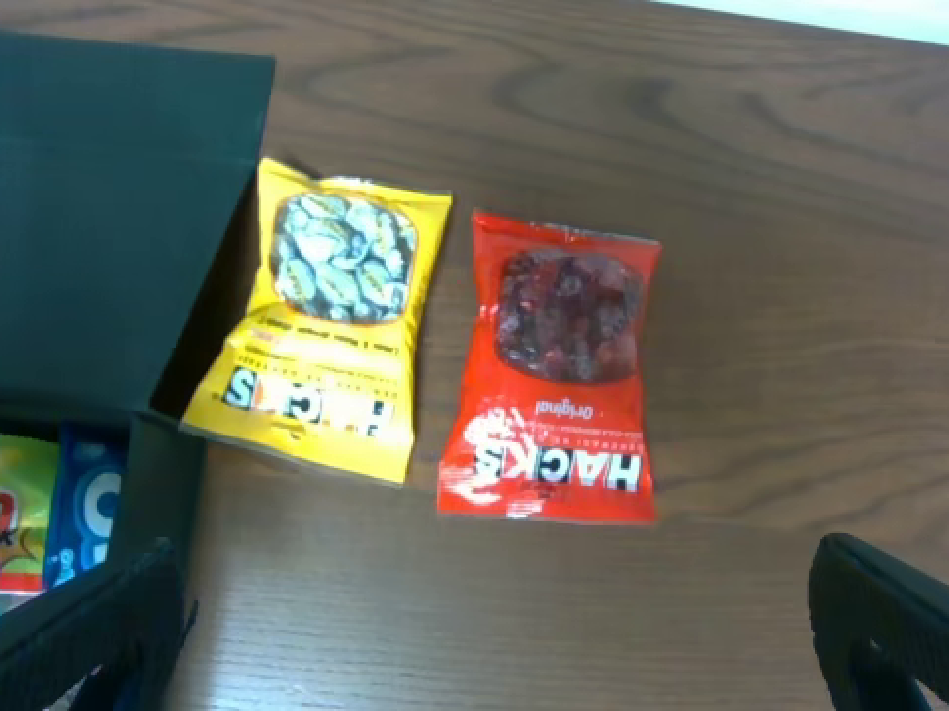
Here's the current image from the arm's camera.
<question>For someone being photographed and looking back at this camera, is the yellow sweet packet near 305,392 on their left or right?</question>
<answer>Right.</answer>
<question>Does the left side of the frame lie nearer to the yellow sweet packet near 305,392 than the right side does?</question>
<answer>Yes.</answer>
